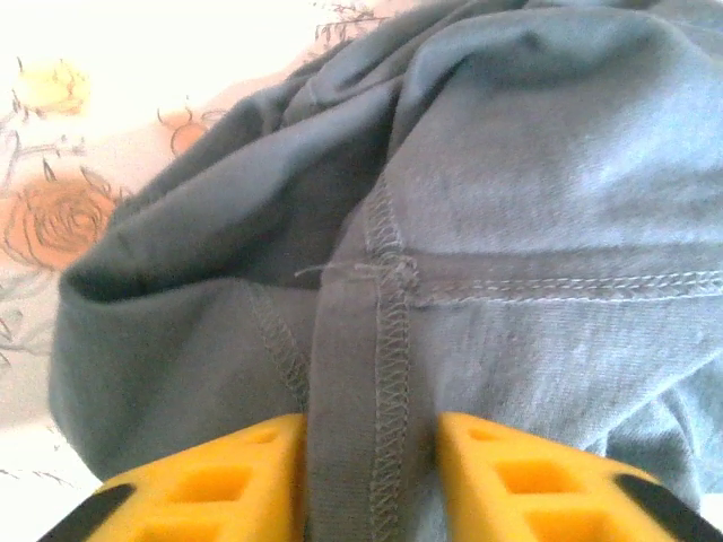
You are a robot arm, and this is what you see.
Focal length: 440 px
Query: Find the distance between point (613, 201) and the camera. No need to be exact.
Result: 11 centimeters
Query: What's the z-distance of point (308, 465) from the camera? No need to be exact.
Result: 9 centimeters
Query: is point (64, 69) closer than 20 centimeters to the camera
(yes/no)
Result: Yes
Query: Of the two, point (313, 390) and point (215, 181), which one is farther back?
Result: Point (215, 181)
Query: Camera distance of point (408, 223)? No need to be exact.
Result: 11 centimeters
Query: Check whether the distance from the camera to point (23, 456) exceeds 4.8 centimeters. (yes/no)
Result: Yes
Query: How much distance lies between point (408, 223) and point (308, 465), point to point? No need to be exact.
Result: 6 centimeters
